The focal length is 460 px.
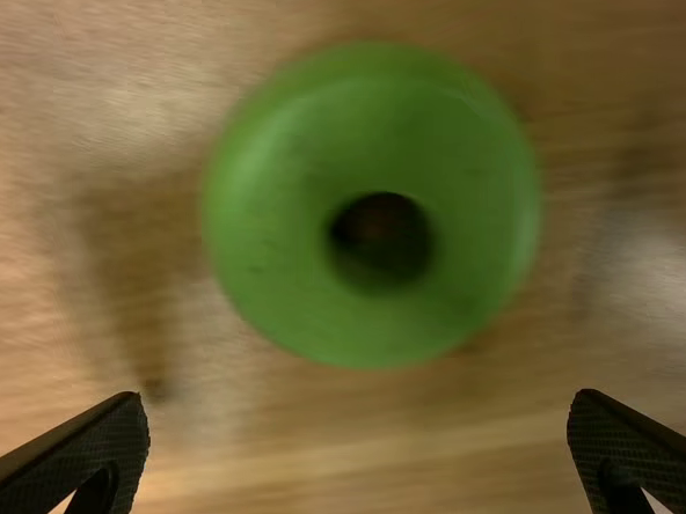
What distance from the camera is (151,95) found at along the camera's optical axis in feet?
0.234

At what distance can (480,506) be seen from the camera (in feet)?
0.431

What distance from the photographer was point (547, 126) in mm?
78

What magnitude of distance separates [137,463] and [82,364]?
0.097 ft

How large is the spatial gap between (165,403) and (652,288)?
4.40 inches

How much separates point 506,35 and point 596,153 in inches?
1.10

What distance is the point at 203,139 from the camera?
0.075 metres

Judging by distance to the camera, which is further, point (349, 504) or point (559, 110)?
point (349, 504)

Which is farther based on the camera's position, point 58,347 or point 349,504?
point 349,504

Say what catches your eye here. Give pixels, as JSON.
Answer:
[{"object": "green ring", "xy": [282, 242]}]

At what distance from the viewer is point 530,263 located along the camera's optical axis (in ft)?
0.301

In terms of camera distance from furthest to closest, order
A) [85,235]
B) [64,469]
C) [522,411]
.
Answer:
[522,411], [85,235], [64,469]

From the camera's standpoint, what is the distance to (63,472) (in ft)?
0.200

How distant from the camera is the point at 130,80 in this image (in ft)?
0.231

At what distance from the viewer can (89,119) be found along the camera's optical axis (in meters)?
0.073

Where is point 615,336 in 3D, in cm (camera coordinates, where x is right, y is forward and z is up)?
(6.3, 10.3, -1.8)

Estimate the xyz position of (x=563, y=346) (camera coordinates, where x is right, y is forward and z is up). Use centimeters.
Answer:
(5.1, 10.3, -2.1)

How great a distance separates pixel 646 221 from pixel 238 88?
81mm
